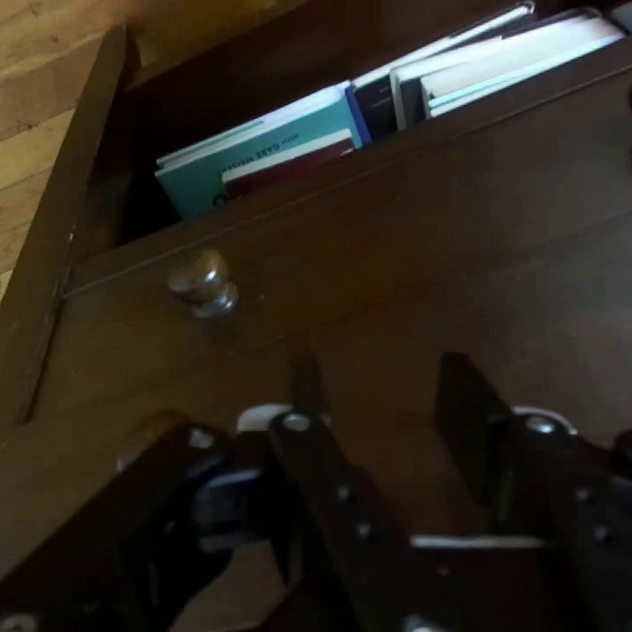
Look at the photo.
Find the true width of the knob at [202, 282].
Maybe 2.2 centimetres.
